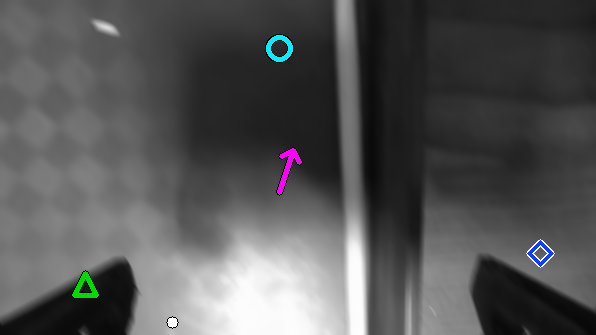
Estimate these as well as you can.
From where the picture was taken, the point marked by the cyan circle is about 114mm away.
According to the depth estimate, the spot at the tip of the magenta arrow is 119mm from the camera.
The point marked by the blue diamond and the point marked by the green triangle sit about 150mm from each other.
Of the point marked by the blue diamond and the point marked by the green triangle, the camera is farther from the point marked by the blue diamond.
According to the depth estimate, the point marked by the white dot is 131mm from the camera.
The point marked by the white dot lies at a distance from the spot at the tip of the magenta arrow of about 83mm.
